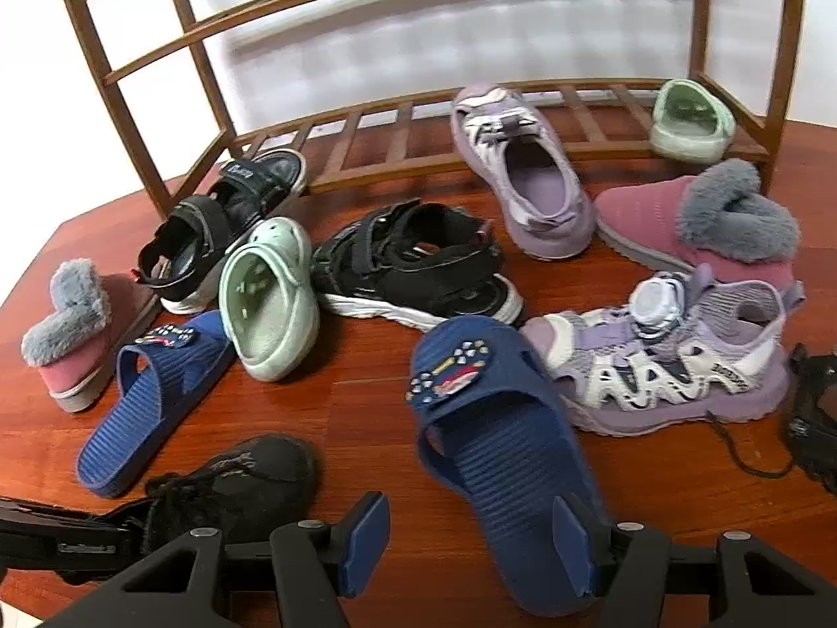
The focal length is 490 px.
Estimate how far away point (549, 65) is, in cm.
56.9
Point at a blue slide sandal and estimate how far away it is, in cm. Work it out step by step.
Location: (499, 445)
Opposite edges: (458, 494), (574, 433)
Size in the image = √((574 − 458)² + (494 − 433)²) = 131 px
Physical size ≈ 7.4 cm
Distance from the camera = focal length × physical size / size in the image = 490 × 7.4 / 131 = 27.7 cm
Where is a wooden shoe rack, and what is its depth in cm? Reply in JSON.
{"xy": [399, 140], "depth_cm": 49.4}
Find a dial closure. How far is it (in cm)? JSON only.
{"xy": [657, 305], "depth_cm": 25.8}
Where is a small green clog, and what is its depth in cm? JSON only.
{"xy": [691, 119], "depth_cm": 39.4}
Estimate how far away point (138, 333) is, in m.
0.42
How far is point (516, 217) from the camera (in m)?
0.37
